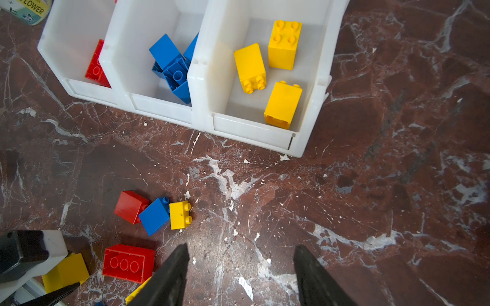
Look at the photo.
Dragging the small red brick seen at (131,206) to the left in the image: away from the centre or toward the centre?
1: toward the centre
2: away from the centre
2
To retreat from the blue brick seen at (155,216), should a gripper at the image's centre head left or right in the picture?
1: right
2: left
1
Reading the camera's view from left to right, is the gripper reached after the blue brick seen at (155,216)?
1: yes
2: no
1
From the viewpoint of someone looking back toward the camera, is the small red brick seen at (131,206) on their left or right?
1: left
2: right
2
